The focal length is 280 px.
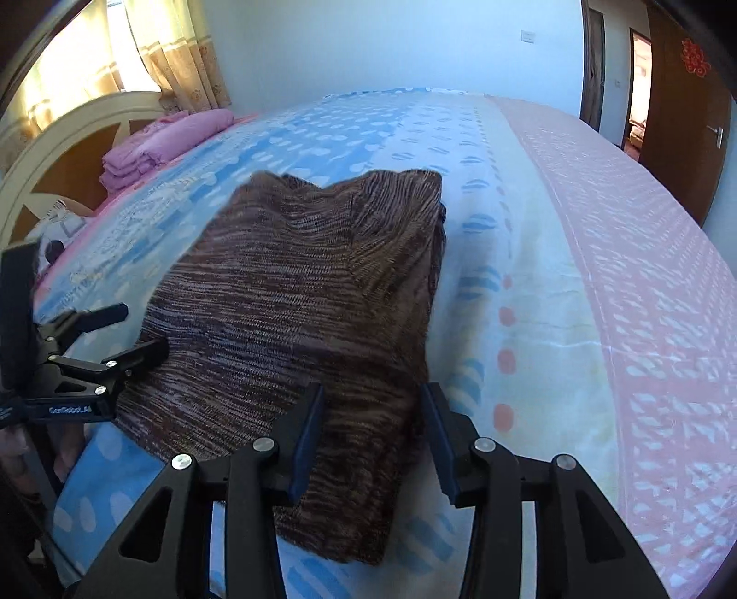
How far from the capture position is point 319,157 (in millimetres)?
362

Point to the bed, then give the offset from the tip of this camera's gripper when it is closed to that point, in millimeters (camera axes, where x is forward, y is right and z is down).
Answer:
[576, 240], offset (63, 177, -104)

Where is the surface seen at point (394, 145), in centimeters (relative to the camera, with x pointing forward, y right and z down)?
(35.0, 3.3, -24.5)

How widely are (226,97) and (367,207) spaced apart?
2.022 meters

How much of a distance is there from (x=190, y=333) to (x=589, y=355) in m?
0.242

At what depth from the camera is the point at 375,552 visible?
8.4 centimetres

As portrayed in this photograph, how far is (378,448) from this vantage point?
10.4 cm

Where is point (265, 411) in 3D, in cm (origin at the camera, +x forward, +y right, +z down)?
(12.4, -5.1, 4.5)

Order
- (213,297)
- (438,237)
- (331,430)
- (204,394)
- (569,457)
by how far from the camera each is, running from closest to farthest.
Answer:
(569,457) < (331,430) < (204,394) < (213,297) < (438,237)

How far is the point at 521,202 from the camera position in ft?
0.760

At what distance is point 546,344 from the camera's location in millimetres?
139

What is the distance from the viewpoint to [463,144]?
342 mm

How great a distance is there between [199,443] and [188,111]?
173.8 cm

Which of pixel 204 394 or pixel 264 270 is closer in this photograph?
pixel 204 394

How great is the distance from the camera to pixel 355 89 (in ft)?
5.182

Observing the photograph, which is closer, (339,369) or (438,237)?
(339,369)

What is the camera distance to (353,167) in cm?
31.0

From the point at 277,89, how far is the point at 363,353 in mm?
2502
